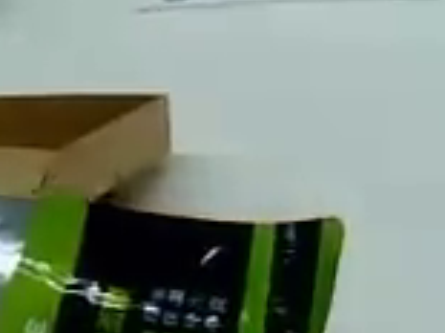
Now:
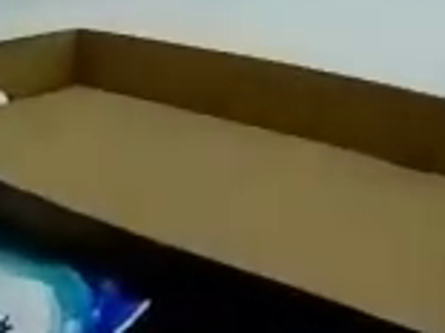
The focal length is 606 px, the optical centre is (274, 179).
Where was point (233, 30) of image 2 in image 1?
[6, 79]
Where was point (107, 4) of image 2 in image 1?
out of view
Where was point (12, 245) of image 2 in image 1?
out of view
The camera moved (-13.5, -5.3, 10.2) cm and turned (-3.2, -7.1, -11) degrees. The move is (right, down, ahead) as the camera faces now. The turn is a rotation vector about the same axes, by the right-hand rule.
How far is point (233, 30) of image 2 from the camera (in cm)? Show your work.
Same point in image 1: (6, 79)
Lens distortion: too large to triangulate
Estimated depth: about 45.8 cm
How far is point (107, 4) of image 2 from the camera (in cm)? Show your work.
Same point in image 1: out of view, so can't triangulate
Estimated depth: about 52.2 cm
